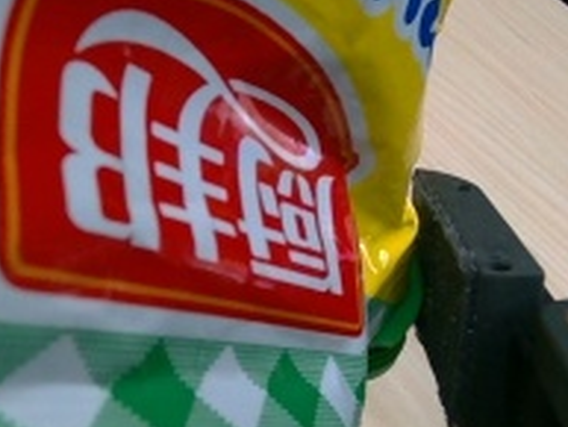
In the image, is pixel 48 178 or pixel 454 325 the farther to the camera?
pixel 454 325

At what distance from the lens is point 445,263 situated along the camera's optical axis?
8.6 cm

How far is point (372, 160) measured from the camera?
80 mm

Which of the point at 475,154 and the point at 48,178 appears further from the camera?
the point at 475,154

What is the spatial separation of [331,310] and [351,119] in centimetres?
2.2

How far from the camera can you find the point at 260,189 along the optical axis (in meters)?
0.064

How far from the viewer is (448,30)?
0.422 m

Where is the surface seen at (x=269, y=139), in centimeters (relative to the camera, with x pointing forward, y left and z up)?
(6.6, 0.1, 0.8)

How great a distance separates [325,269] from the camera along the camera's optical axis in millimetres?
69

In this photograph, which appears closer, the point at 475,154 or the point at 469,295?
the point at 469,295

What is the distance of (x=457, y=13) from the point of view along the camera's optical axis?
0.445m

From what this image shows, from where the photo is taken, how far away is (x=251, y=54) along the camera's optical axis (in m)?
0.064

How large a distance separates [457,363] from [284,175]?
0.036 m

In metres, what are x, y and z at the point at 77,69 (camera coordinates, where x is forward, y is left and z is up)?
(0.050, 0.016, 0.011)

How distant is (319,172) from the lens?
0.238ft

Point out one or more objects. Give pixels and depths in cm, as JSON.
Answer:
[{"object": "snack bag", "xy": [42, 125], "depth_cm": 4.8}]

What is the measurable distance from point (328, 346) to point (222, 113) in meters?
0.027

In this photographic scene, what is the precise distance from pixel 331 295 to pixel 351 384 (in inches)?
0.44
